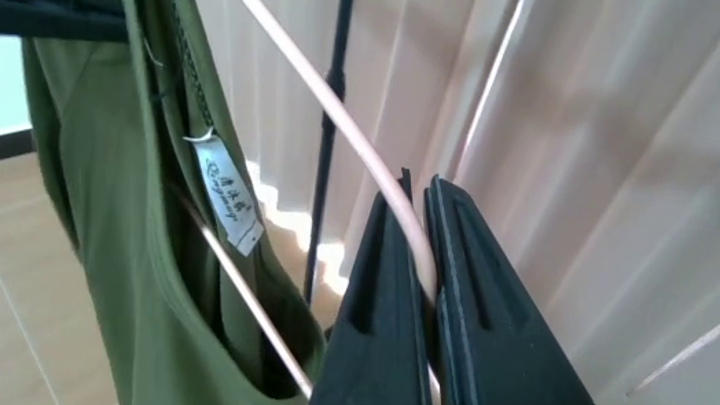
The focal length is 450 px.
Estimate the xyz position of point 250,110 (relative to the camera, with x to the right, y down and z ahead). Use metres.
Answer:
(-0.310, -0.263, 1.308)

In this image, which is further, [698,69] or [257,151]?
[257,151]

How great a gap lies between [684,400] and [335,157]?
89.2 cm

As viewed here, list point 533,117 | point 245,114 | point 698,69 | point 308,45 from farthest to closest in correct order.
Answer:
point 245,114, point 308,45, point 533,117, point 698,69

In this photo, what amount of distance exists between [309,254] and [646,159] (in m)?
0.94

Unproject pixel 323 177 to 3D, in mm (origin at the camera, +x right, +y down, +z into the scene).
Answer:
(-93, -64, 1181)

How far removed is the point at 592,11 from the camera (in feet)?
1.98

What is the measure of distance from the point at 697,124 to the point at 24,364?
142.6 cm

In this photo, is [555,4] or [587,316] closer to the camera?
[555,4]

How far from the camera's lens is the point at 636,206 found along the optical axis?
2.246 ft

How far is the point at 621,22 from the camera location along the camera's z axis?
0.58m

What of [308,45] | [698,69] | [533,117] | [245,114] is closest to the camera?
[698,69]

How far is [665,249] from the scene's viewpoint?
2.238 ft

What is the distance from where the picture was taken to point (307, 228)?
1.40 m

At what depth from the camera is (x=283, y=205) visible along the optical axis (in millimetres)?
1426

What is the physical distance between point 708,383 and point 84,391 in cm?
128.2

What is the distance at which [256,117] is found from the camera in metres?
1.31

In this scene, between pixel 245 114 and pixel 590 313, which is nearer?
pixel 590 313

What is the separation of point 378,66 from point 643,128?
19.62 inches

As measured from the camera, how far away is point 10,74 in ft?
4.88

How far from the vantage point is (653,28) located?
560mm

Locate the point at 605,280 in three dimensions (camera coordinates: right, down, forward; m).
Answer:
(0.447, 0.142, 0.781)

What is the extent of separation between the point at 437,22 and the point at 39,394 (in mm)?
1161
